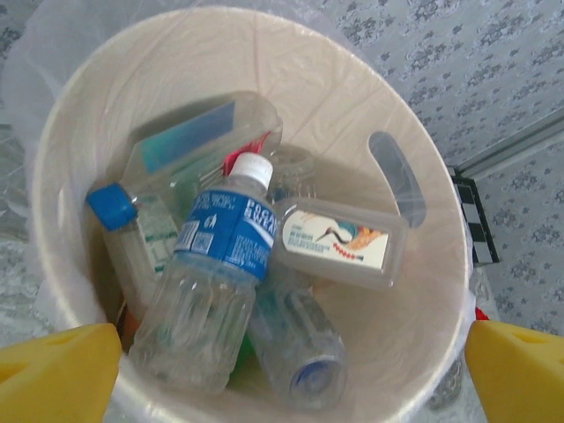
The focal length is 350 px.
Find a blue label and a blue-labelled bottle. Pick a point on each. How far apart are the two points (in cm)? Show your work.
Blue label: pixel (230, 226), depth ≈ 21.6 cm
Blue-labelled bottle: pixel (189, 337), depth ≈ 19.0 cm
Difference across the image ≈ 6.3 cm
Depth difference = 21.6 - 19.0 = 2.6 cm
Distance = sqrt(difference across the image^2 + depth difference^2) = sqrt(6.3^2 + 2.6^2) = 6.8 cm
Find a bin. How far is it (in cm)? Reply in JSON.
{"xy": [181, 57], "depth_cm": 23.4}
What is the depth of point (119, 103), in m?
0.216
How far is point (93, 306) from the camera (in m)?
0.149
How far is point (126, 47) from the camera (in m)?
0.186
